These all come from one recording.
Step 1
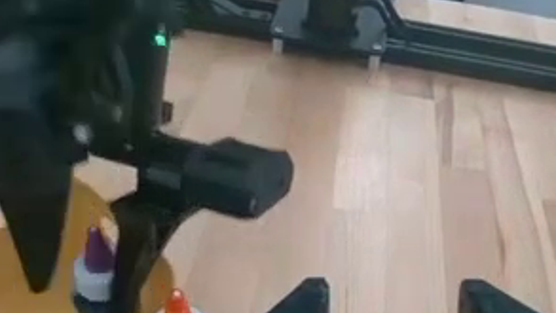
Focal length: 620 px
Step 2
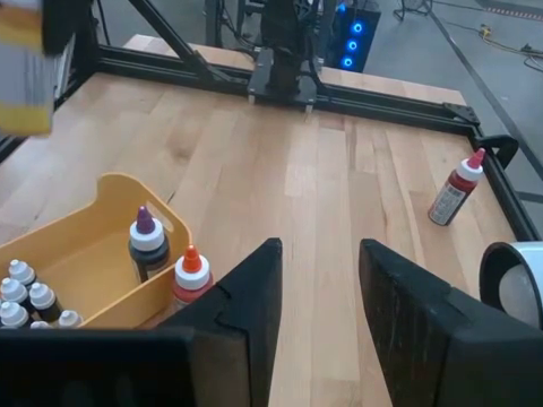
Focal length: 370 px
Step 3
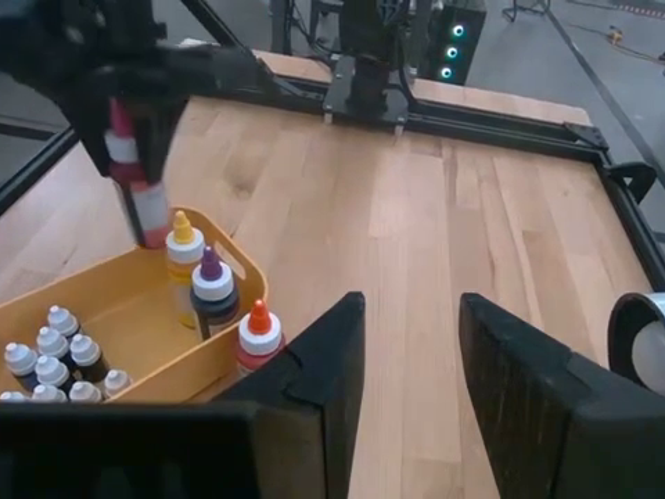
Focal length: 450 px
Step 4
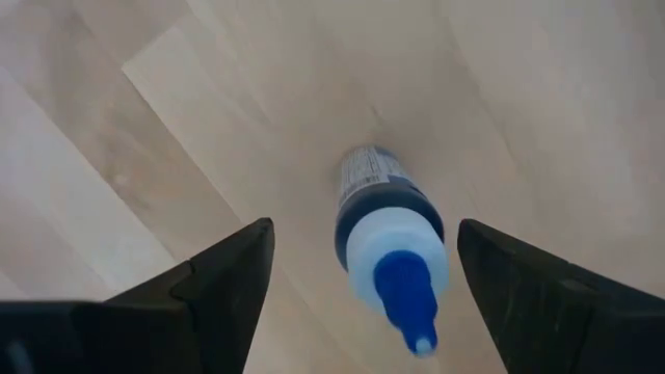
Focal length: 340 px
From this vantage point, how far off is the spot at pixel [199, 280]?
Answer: about 67 mm
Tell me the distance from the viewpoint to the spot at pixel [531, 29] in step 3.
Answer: about 3781 mm
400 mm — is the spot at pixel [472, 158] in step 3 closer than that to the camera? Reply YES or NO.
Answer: NO
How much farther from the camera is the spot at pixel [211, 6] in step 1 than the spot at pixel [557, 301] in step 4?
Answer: 639 mm
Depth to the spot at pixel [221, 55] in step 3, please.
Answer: about 259 mm
